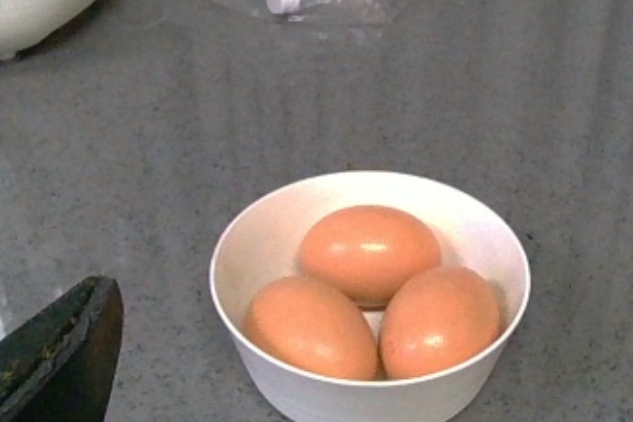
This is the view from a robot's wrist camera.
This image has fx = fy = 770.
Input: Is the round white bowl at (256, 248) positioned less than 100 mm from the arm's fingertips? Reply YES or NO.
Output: NO
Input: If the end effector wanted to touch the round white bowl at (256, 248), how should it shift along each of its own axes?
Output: 51 mm to the left, 129 mm down, 174 mm forward
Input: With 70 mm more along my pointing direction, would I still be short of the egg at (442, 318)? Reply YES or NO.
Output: YES
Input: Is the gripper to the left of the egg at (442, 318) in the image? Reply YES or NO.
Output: YES
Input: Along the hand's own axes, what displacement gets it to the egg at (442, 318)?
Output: 20 mm to the right, 118 mm down, 123 mm forward
